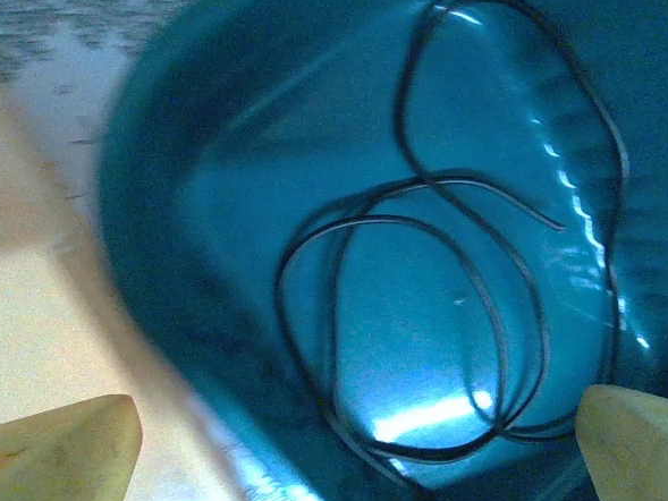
Locate a teal bowl and estimate the distance from the camera (inches).
Answer:
x=210, y=206, 6.0 inches
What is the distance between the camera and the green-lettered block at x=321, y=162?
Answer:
not visible
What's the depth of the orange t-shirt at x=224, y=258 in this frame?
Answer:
not visible
So how far away from us is the point at x=648, y=438 in this picture?
Answer:
2.8 inches
